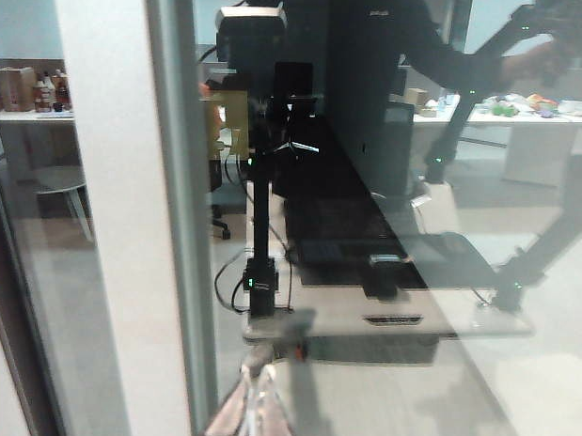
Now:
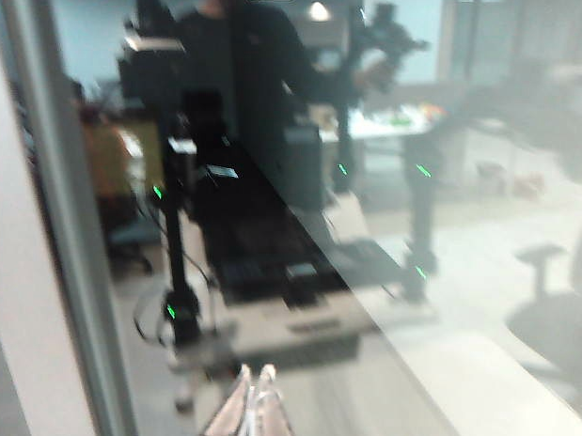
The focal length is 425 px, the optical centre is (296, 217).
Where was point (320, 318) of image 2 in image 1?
[397, 310]
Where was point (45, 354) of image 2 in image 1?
[149, 322]
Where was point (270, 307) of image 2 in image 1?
[346, 292]
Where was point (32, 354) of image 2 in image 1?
[136, 321]
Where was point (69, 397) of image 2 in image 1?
[166, 368]
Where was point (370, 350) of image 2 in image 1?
[446, 354]
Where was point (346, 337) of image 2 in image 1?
[423, 336]
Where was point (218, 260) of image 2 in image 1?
[298, 236]
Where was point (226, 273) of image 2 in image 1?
[305, 250]
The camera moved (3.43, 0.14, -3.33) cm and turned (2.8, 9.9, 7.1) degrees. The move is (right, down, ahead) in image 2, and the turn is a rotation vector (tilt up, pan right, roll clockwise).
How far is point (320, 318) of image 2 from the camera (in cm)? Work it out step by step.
Same point in image 1: (397, 310)
Lens distortion: small
Corrected for the turn = (397, 310) rotated by (-2.8, -9.9, -7.1) degrees = (334, 321)
Parallax in x = 334 - 320 = 14 px
Pixels from centre = 334 - 296 = 38 px
Depth = (focal length × move right - pixels from centre × move ahead) / parallax = (425 × 3.43 - 38 × (-3.33)) / 14 = (1457.75 - (-126.54)) / 14 = 1584.29 / 14 = 113.2 cm
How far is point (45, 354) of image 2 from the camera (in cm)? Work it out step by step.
Same point in image 1: (149, 322)
Lens distortion: small
Corrected for the turn = (149, 322) rotated by (-2.8, -9.9, -7.1) degrees = (75, 377)
Parallax in x = 75 - 45 = 30 px
Pixels from centre = 75 - 296 = -221 px
Depth = (focal length × move right - pixels from centre × move ahead) / parallax = (425 × 3.43 - (-221) × (-3.33)) / 30 = (1457.75 - 735.93) / 30 = 721.82 / 30 = 24.1 cm
